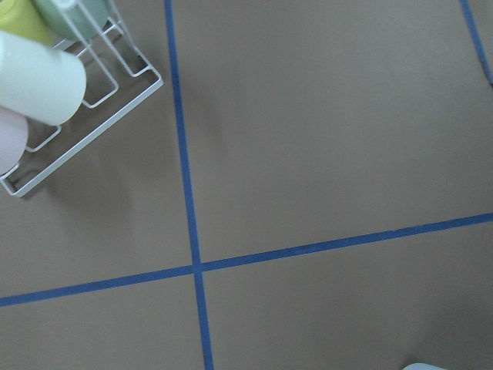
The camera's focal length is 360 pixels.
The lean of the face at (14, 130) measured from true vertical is 14 deg.
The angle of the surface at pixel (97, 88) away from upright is 89 deg.
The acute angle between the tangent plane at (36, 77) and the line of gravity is 28 deg.
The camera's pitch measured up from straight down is 12 deg.
